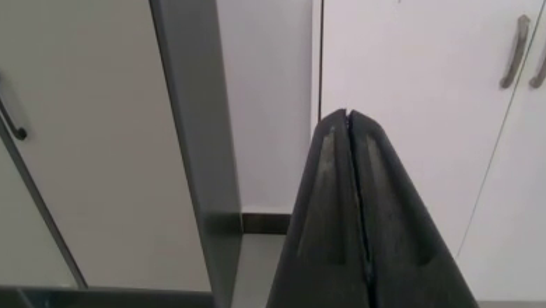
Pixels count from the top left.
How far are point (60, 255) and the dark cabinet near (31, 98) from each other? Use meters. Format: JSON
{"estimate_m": 0.340}

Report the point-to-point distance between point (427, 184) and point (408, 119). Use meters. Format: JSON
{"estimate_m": 0.123}

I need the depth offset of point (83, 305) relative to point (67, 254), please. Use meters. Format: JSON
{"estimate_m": 0.136}

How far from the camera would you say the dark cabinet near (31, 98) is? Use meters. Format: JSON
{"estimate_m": 0.630}

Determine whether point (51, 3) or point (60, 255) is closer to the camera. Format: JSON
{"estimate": "point (51, 3)"}

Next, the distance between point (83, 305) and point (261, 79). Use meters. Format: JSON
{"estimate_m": 0.588}

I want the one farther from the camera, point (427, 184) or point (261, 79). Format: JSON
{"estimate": "point (261, 79)"}

